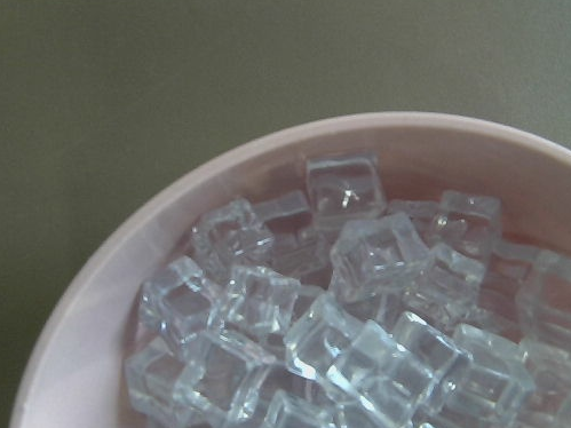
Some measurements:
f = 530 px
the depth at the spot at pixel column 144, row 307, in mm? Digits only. 177
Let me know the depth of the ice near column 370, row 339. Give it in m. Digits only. 0.153
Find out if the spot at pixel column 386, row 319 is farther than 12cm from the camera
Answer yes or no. yes
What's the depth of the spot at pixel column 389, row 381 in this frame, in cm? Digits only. 15.2
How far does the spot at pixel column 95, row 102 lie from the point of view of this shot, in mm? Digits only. 221
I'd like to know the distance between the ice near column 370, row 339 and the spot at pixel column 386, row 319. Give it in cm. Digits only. 2.5
